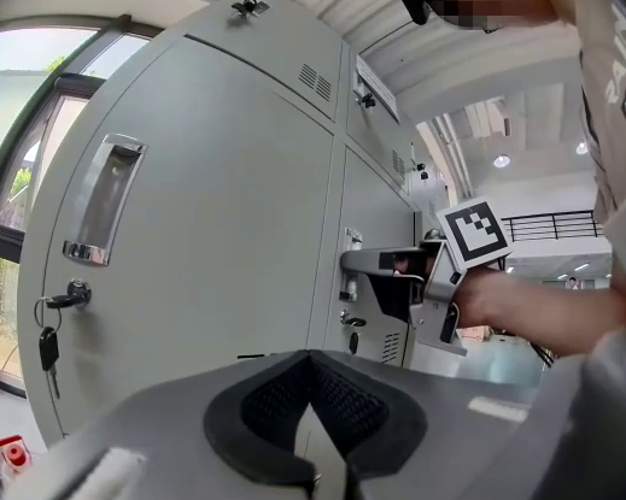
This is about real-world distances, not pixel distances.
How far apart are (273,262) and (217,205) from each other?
3.06 inches

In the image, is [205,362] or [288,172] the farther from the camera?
[288,172]

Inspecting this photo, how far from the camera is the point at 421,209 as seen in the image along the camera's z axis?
0.526 m

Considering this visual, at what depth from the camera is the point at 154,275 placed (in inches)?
4.56

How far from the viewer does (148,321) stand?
107 mm

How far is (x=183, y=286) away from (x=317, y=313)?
153 millimetres

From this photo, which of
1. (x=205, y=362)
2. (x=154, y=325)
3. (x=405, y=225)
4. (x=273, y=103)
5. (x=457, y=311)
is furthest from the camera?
(x=405, y=225)

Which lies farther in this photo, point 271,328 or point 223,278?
point 271,328

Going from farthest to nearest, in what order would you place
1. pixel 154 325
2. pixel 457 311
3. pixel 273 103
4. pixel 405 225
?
pixel 405 225 > pixel 273 103 > pixel 457 311 > pixel 154 325

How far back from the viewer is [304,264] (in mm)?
213

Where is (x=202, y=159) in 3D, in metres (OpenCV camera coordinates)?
(-0.102, -0.086, 0.146)

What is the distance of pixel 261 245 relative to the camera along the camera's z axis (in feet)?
0.588

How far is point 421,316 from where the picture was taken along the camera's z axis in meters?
0.175

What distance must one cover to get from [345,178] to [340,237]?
0.099 m

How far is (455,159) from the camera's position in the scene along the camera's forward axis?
4.445 m

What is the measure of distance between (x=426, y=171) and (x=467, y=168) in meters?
6.435

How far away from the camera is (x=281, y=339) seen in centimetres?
18.3

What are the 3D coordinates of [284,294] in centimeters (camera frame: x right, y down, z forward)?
(-3.1, 4.8, 19.1)

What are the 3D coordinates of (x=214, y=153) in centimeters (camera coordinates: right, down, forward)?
(-9.4, -9.5, 15.3)

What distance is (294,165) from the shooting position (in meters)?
0.216

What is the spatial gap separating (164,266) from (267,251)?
0.095 m

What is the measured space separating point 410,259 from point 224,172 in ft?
0.700

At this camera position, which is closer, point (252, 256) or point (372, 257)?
point (252, 256)
